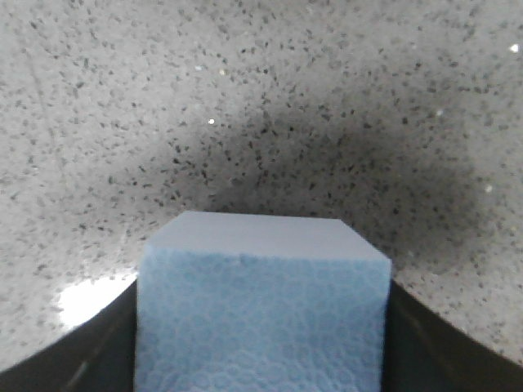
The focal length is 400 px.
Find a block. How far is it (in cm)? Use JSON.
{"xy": [257, 302], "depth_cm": 9.2}
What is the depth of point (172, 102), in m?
0.15
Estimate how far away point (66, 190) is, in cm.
15.7
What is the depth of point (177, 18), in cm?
15.1
